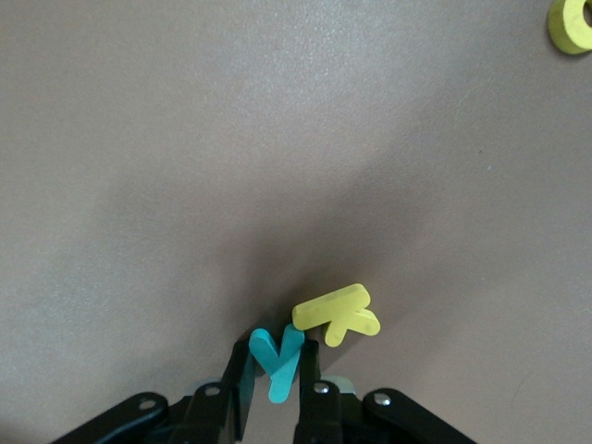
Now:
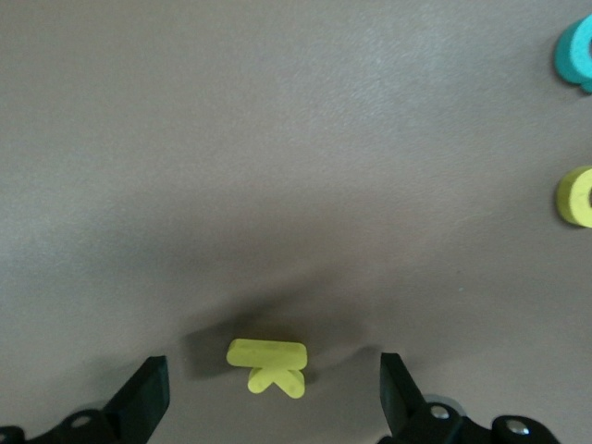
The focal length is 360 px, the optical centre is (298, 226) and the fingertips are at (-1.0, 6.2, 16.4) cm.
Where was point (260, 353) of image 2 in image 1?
[323, 308]
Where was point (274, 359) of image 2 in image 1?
[338, 308]
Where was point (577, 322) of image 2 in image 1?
out of view
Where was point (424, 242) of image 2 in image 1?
[435, 137]
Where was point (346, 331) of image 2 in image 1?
[396, 254]
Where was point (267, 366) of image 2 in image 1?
[335, 317]
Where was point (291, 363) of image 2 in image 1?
[356, 305]
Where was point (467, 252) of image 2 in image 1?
[482, 128]
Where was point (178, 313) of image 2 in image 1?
[232, 303]
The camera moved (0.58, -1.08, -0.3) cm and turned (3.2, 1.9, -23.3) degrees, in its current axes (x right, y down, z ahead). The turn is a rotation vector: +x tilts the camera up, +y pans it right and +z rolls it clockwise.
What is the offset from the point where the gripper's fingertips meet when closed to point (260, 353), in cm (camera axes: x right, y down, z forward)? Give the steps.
Same point in image 1: (323, 308)
Lens distortion: small
Without the rotation = (323, 308) rotated by (-3.2, -1.9, 23.3) degrees = (273, 330)
Shift in y = 330 - 353 = -23 px
Pixels from centre = 330 - 226 = 104 px
Depth = (focal length × move down - pixels from centre × move ahead) / shift = (360 × (-1.08) - 104 × (-0.3)) / (-23) = (-388.8 - (-31.2)) / (-23) = -357.6 / (-23) = 15.5 cm
Right of the camera = (x - centre x) × depth / focal length = (260 - 298) × 15.5 / 360 = -1.6 cm
Down from the camera = (y - centre y) × depth / focal length = (353 - 226) × 15.5 / 360 = 5.5 cm
Offset = (right, down, depth) - fingertips = (-1.6, 5.5, 15.5) - (-1.0, 6.2, 16.4) = (-0.6, -0.7, -0.9) cm
Between the fingers? yes
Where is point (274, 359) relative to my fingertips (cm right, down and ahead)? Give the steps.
Same point in image 1: (338, 308)
Lens distortion: small
Without the rotation = (338, 308) rotated by (-3.2, -1.9, 23.3) degrees = (287, 336)
Shift in y = 336 - 359 = -23 px
Pixels from centre = 336 - 226 = 110 px
Depth = (focal length × move down - pixels from centre × move ahead) / shift = (360 × (-1.08) - 110 × (-0.3)) / (-23) = (-388.8 - (-33)) / (-23) = -355.8 / (-23) = 15.5 cm
Right of the camera = (x - centre x) × depth / focal length = (274 - 298) × 15.5 / 360 = -1.0 cm
Down from the camera = (y - centre y) × depth / focal length = (359 - 226) × 15.5 / 360 = 5.7 cm
Offset = (right, down, depth) - fingertips = (-1.0, 5.7, 15.5) - (-1.0, 6.2, 16.4) = (0.0, -0.5, -0.9) cm
Between the fingers? yes
